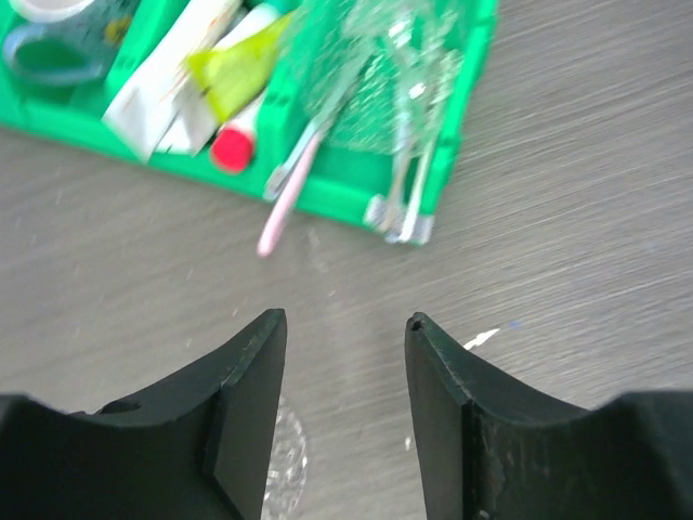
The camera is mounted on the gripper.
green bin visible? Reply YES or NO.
YES

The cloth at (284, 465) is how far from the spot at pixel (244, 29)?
not visible

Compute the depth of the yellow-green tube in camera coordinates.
about 31.5 cm

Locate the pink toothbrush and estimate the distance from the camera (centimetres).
(286, 195), 31.1 cm

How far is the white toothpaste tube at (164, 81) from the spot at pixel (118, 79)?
about 3.6 cm

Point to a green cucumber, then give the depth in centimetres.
green cucumber not found

